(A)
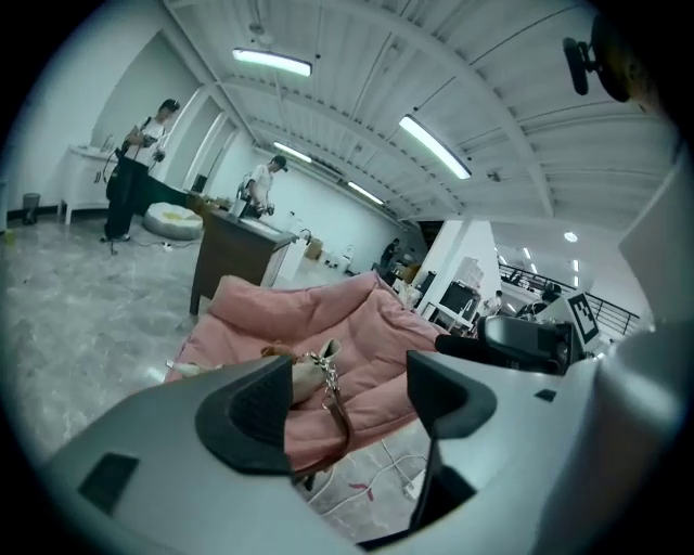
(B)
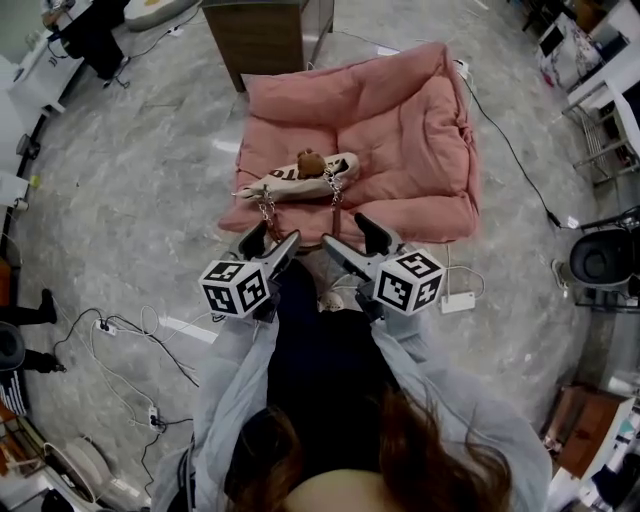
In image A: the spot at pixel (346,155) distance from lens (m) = 3.48
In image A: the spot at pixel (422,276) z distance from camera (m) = 3.74
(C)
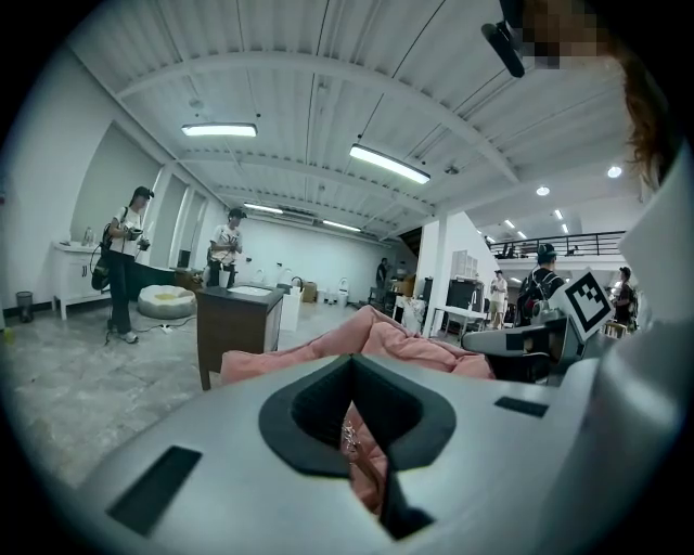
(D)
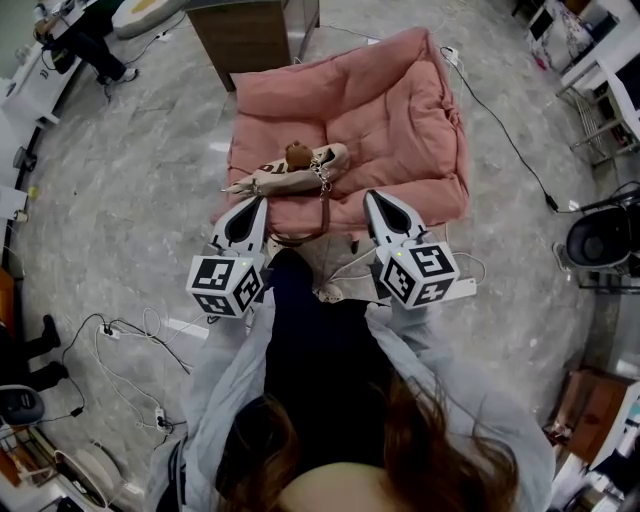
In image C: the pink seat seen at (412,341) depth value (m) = 0.49
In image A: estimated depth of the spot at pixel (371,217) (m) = 4.72
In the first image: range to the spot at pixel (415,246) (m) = 4.88
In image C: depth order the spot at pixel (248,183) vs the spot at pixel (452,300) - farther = spot at pixel (248,183)
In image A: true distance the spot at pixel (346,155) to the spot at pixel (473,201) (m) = 3.04
